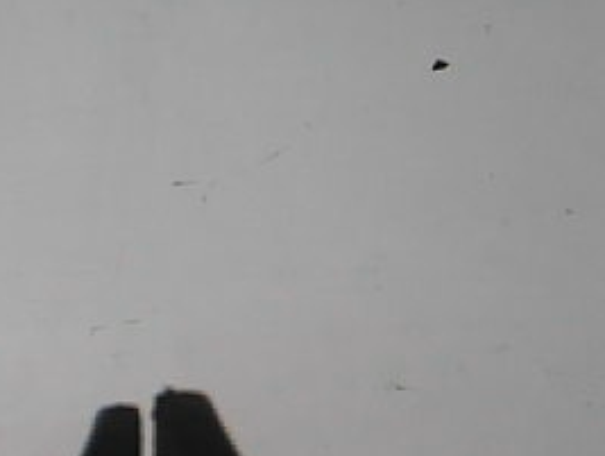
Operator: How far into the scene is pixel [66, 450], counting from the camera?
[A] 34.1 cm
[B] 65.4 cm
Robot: [A] 34.1 cm
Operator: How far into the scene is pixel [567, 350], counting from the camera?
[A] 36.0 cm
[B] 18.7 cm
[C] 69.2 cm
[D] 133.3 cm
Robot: [A] 36.0 cm
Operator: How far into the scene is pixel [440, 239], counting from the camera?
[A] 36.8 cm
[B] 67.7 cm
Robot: [A] 36.8 cm
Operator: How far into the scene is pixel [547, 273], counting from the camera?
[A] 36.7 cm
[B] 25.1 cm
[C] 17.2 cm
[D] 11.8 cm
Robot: [A] 36.7 cm
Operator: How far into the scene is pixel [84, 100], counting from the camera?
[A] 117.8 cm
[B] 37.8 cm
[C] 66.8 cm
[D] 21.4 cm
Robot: [B] 37.8 cm
